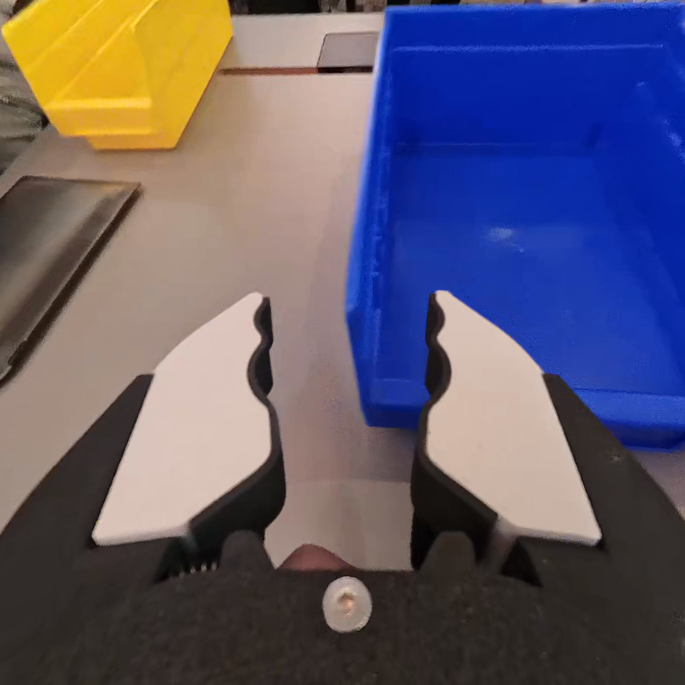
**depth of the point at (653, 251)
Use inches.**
10.8

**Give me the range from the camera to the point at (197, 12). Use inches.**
15.8

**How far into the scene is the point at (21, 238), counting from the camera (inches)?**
12.3

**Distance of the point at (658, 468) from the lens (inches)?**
7.9

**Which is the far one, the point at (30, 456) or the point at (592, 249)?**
point at (592, 249)

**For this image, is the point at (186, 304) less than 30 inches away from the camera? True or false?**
true

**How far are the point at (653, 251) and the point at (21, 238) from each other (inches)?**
18.4

